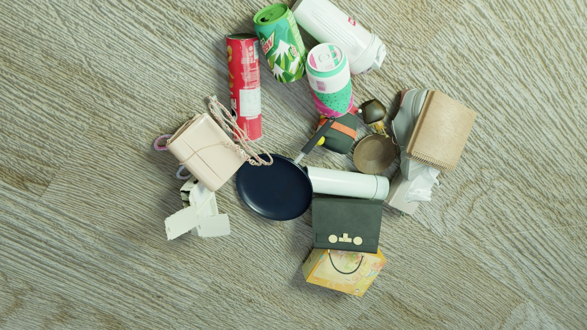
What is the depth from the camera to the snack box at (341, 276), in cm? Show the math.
Edge pixels: (301, 267), (382, 267)
True size across the line of sight ≈ 23.4 cm
Size in the image = 382 − 301 = 81 px
Focal length ≈ 420 px
Depth = focal length × true size / size in the image = 420 × 23.4 / 81 = 121.3 cm
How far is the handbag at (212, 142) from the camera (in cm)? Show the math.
Edge pixels: (207, 96), (271, 164)
True size across the line of sight ≈ 20.2 cm
Size in the image = √((271 − 207)² + (164 − 96)²) = 93 px
Depth = focal length × true size / size in the image = 420 × 20.2 / 93 = 91.2 cm
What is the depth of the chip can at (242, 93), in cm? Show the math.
Edge pixels: (244, 33), (250, 139)
True size across the line of sight ≈ 23.4 cm
Size in the image = √((250 − 244)² + (139 − 33)²) = 106 px
Depth = focal length × true size / size in the image = 420 × 23.4 / 106 = 92.7 cm
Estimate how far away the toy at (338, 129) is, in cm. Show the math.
Edge pixels: (315, 145), (361, 110)
True size across the line of sight ≈ 13.6 cm
Size in the image = √((361 − 315)² + (145 − 110)²) = 58 px
Depth = focal length × true size / size in the image = 420 × 13.6 / 58 = 98.5 cm
